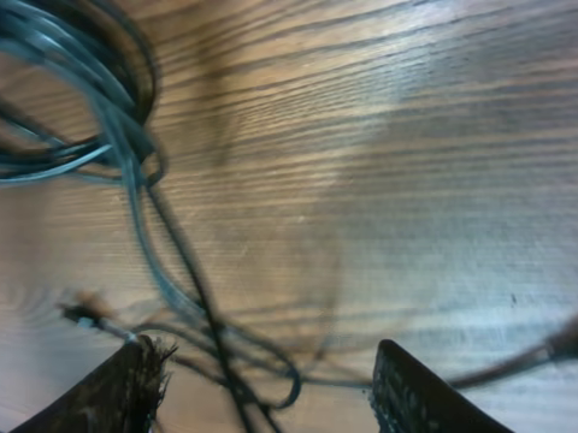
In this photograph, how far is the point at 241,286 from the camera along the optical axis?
9.17 inches

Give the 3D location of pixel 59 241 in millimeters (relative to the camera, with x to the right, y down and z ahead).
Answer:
(-181, 20, 299)

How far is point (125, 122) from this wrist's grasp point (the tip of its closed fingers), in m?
0.100

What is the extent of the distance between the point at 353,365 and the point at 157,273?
0.458ft

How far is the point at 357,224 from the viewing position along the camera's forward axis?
184 millimetres

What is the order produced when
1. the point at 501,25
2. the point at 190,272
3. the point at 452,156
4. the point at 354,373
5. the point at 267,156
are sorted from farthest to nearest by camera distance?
the point at 190,272
the point at 354,373
the point at 267,156
the point at 452,156
the point at 501,25

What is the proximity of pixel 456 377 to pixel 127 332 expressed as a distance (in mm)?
241

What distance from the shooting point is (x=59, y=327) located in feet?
1.168

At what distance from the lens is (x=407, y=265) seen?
182 millimetres

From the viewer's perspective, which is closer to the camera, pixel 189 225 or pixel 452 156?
pixel 452 156

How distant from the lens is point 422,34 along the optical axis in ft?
0.470

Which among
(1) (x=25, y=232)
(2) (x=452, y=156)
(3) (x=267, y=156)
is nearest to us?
(2) (x=452, y=156)

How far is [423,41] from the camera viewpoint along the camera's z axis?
0.473 ft

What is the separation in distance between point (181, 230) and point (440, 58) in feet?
0.544

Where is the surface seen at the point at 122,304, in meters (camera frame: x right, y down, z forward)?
(-0.128, 0.068, 0.295)

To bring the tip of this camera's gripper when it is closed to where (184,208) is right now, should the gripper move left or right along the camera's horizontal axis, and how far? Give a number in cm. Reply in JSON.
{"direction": "left", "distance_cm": 5.7}

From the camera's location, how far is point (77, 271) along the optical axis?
0.304 metres

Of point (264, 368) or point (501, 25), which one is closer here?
point (501, 25)

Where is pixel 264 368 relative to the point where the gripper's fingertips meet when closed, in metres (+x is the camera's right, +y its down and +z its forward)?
(-0.012, 0.064, 0.158)

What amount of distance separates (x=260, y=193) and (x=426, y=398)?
0.474 ft

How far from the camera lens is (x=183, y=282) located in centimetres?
25.4

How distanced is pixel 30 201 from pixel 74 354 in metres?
0.160

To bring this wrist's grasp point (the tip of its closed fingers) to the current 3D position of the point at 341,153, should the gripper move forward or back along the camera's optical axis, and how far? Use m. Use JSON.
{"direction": "forward", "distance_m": 0.079}

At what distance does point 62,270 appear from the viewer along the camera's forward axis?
1.029 feet

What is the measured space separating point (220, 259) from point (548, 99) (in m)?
0.173

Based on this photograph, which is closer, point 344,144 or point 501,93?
point 501,93

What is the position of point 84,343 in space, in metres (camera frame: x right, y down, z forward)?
(-0.186, 0.116, 0.346)
